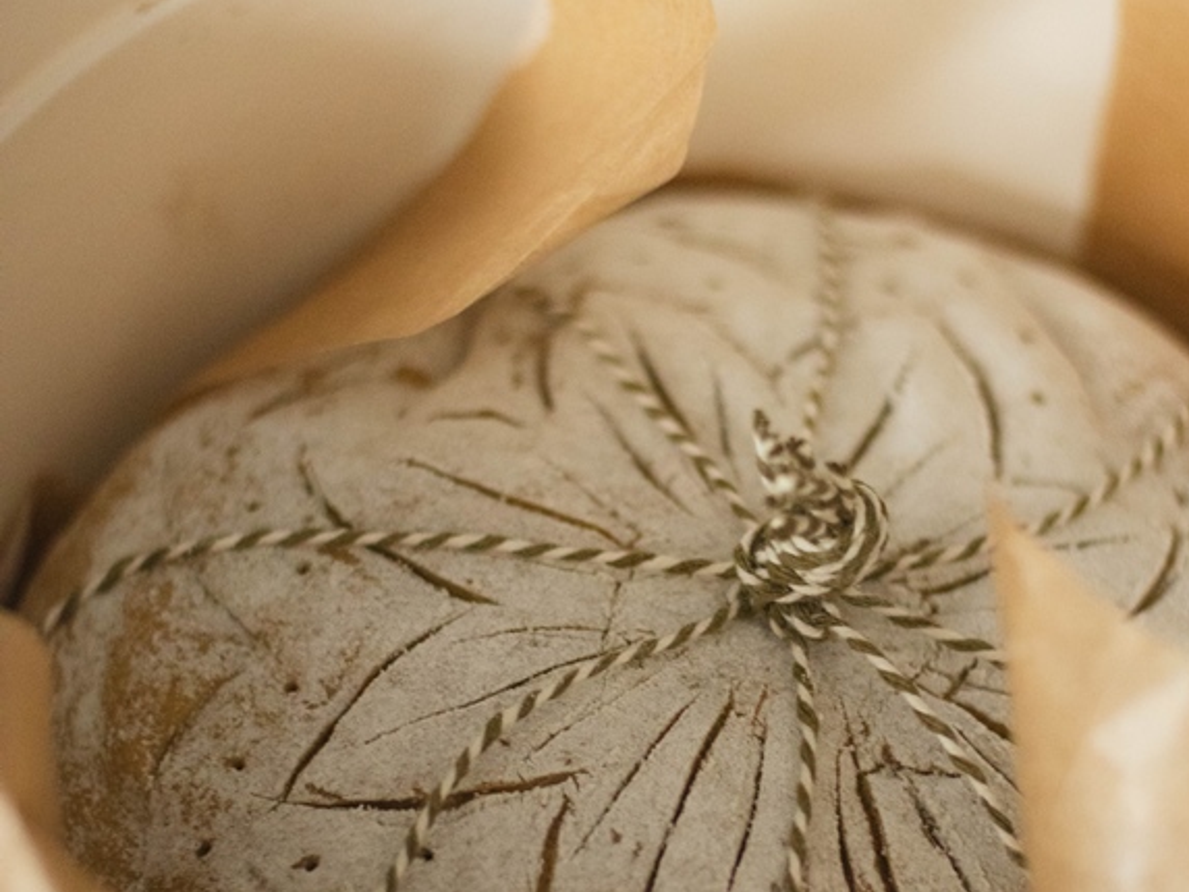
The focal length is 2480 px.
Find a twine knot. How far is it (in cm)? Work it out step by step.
Pixel: (808, 532)
Endpoints: (799, 434), (814, 637)
Apparent size = sqrt((814 - 799)^2 + (637 - 434)^2) = 204 px
Actual size: about 3.3 cm
Distance from the camera = focal length * actual size / apparent size = 2480 * 3.3 / 204 = 40.1 cm
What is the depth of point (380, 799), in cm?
40.1
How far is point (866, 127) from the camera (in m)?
0.54
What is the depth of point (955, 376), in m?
0.46
